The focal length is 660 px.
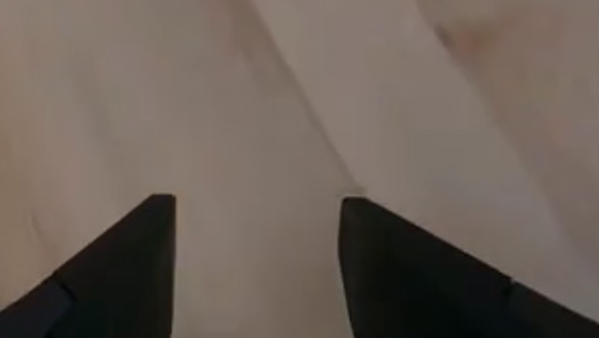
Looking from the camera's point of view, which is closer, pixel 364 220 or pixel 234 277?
pixel 364 220

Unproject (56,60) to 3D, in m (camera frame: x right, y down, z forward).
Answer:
(-0.092, -0.041, 0.239)

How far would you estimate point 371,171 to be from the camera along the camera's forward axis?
0.22m

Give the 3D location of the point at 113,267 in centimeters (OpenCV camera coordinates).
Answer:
(-2.2, 1.1, 7.6)

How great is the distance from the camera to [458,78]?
0.703ft

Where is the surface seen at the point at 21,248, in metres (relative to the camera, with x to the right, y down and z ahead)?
(-0.102, 0.029, 0.233)

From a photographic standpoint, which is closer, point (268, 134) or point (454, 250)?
point (454, 250)

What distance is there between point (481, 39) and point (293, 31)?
6.0cm

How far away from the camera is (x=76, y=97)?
0.24 metres

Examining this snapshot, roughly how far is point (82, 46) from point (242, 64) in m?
0.06

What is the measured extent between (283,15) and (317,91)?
0.03m

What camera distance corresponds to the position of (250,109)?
0.22m

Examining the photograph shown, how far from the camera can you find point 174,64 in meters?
0.23

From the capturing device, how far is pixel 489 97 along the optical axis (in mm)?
212

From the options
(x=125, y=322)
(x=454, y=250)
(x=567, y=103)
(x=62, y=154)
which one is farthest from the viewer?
(x=62, y=154)

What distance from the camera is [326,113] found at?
0.22m

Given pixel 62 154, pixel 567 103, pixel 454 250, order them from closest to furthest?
pixel 454 250, pixel 567 103, pixel 62 154

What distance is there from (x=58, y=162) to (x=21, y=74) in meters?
0.04

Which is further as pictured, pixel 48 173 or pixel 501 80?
pixel 48 173

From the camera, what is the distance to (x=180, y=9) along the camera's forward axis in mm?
232

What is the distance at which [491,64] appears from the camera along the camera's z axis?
213 mm

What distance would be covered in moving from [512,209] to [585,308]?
0.03 m

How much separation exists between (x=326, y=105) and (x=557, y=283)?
8.5 centimetres
